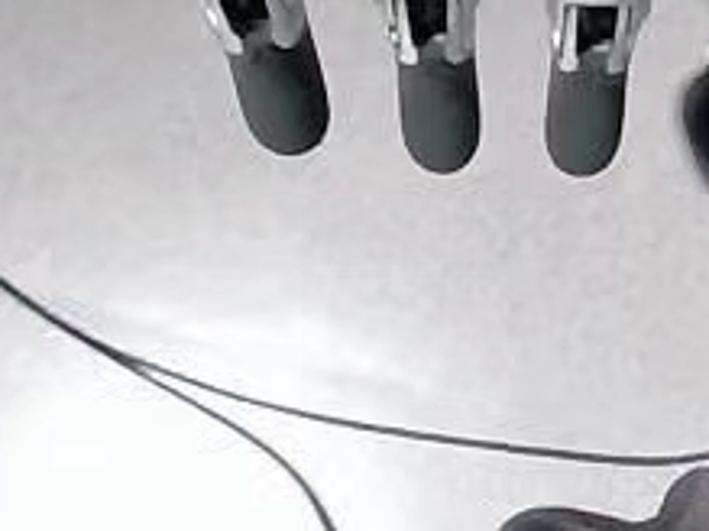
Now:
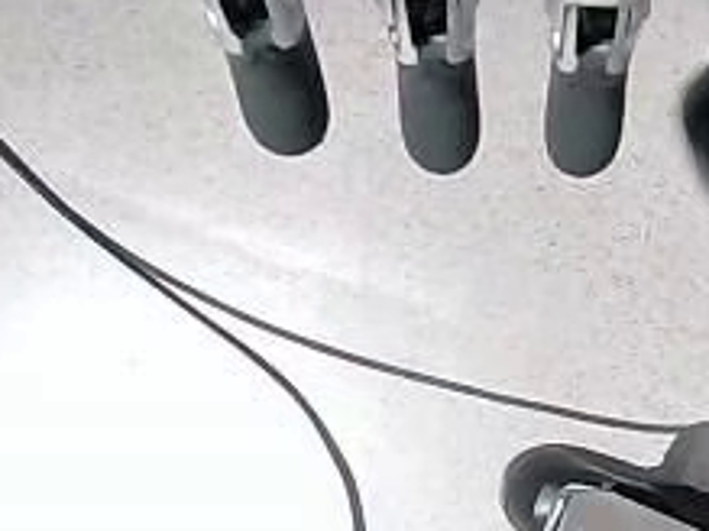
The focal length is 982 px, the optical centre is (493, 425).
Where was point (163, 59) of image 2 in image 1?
[121, 165]
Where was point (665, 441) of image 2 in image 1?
[663, 486]
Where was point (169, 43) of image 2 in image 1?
[127, 148]
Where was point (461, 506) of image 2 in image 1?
out of view
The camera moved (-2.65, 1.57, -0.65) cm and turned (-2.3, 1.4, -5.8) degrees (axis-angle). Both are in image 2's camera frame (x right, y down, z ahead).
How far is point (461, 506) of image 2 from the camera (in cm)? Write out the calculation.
In image 1: out of view, so can't triangulate
Estimated depth ≈ 59.9 cm
